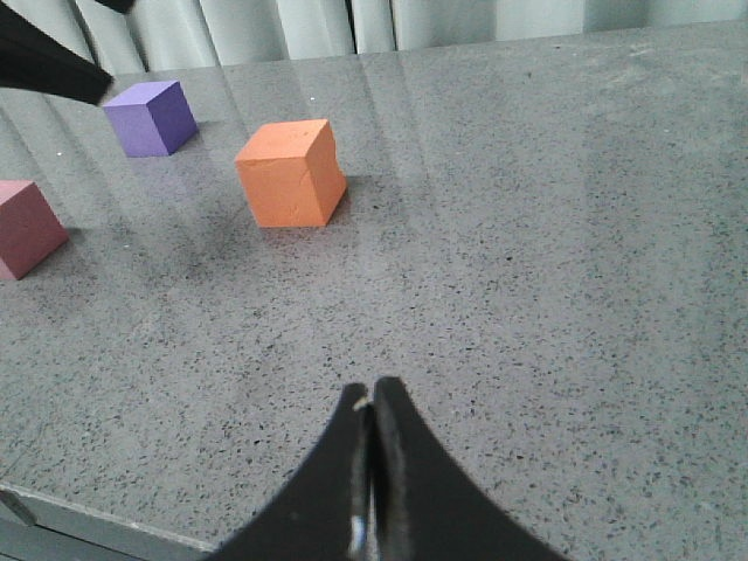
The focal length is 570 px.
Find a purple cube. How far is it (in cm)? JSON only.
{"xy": [152, 119], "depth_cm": 61.0}
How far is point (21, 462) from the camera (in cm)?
32.0
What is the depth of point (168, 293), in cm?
42.1
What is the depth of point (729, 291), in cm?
29.9
